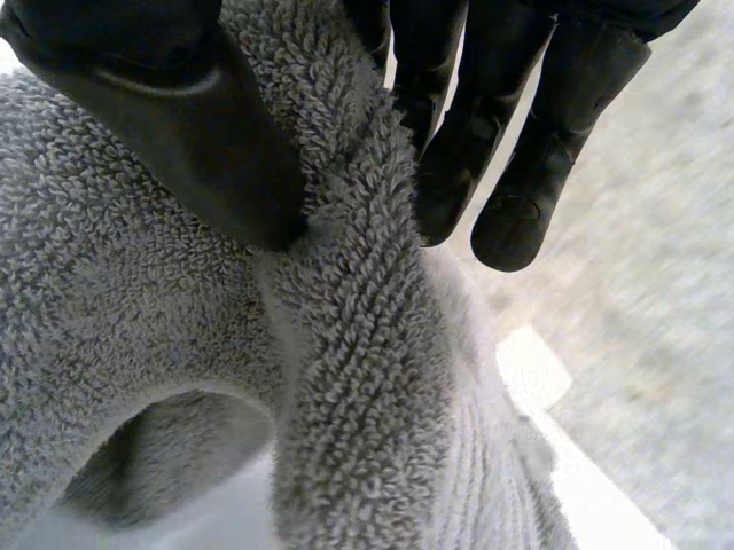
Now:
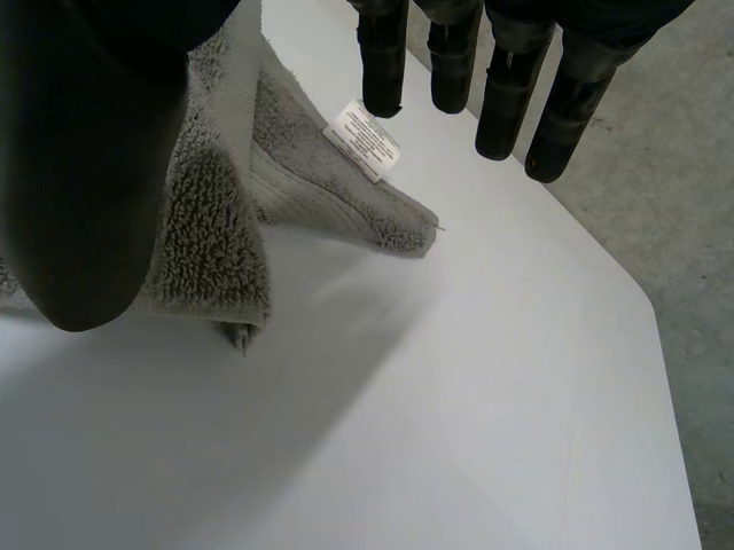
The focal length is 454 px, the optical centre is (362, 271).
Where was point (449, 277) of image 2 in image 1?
out of view
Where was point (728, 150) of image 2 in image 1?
out of view
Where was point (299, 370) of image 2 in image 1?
out of view
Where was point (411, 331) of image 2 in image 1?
out of view
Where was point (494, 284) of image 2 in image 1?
out of view
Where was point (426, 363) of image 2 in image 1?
out of view
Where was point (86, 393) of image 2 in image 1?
out of view
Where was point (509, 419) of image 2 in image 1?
out of view
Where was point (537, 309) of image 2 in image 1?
out of view
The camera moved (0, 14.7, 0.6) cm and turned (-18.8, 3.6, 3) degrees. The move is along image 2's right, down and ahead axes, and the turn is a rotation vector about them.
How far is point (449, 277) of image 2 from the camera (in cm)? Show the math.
Match in image 1: out of view, so can't triangulate
Depth: about 29.2 cm
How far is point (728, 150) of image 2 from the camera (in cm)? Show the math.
Match in image 1: out of view, so can't triangulate
Depth: about 55.1 cm
